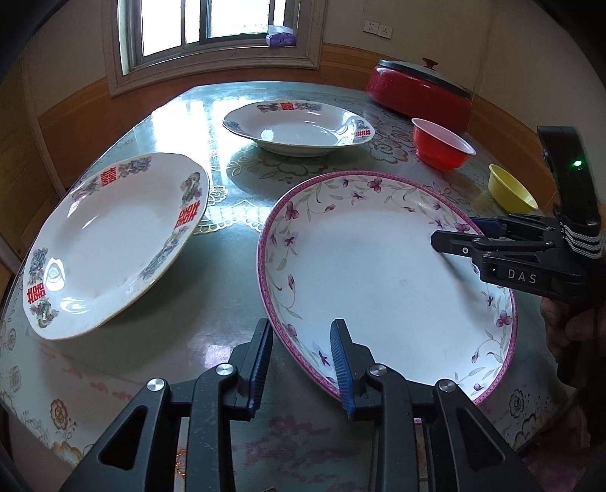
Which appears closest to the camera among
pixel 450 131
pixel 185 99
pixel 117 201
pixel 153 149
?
pixel 117 201

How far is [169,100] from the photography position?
1.032m

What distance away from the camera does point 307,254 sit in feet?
0.542

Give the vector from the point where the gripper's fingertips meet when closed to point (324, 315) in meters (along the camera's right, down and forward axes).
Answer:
(0.014, -0.003, 0.012)

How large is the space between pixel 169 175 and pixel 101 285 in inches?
4.55

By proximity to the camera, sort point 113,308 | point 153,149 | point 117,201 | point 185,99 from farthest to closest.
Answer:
point 185,99, point 153,149, point 117,201, point 113,308

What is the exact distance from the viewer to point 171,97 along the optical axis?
3.342 feet

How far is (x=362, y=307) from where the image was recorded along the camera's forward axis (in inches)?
5.85

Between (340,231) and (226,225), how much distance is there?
0.095 m

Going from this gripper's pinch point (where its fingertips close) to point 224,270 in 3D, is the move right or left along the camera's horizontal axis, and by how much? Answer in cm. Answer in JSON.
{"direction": "left", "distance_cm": 5.5}

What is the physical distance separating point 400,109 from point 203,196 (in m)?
0.570

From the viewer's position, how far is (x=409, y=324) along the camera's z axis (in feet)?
0.469

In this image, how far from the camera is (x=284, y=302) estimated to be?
141 millimetres

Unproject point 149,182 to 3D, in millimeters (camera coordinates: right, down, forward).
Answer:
(-151, -80, 184)

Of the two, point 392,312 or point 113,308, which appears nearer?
point 113,308

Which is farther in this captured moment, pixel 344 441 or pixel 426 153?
pixel 426 153

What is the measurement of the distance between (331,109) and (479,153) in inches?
17.80

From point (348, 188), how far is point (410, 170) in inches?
6.08

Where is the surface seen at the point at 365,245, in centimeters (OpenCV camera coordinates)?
(5.1, -1.5, 18.0)

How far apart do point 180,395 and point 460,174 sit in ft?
1.493

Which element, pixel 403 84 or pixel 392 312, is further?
pixel 403 84

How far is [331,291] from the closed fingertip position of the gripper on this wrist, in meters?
0.034

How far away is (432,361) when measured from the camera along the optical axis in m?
0.125

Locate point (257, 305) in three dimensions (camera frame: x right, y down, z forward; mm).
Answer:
(-29, 27, 150)

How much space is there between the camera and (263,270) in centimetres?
13.5

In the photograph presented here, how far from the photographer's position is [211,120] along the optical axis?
1.138ft

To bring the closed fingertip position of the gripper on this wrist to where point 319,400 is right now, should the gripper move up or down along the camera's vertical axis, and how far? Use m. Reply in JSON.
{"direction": "down", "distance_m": 0.044}
